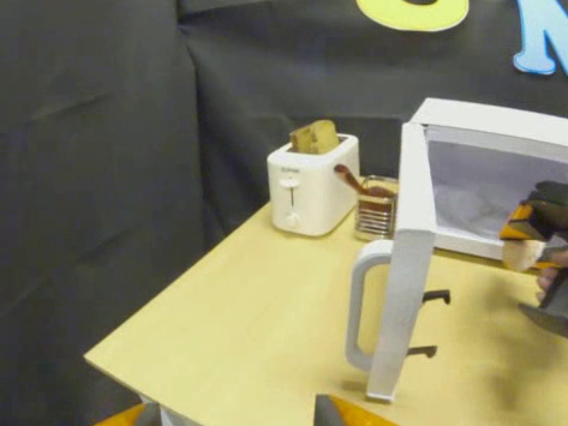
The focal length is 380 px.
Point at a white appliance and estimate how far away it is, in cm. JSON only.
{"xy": [311, 192], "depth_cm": 71.3}
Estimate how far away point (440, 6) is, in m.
0.691
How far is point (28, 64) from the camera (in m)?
0.640
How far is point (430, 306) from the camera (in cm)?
53.6
